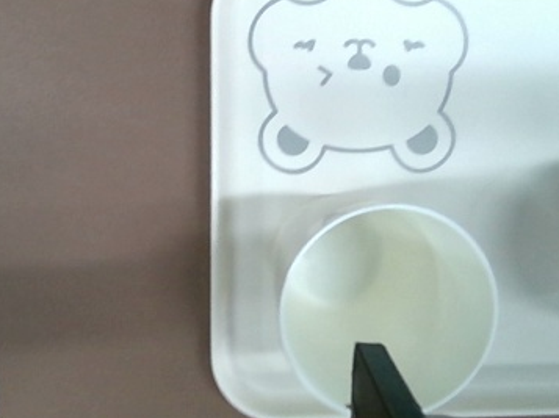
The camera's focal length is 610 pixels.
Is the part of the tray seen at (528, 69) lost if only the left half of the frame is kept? yes
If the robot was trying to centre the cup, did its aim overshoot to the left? yes
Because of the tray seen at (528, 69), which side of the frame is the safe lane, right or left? left
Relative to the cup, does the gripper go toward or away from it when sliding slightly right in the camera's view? toward
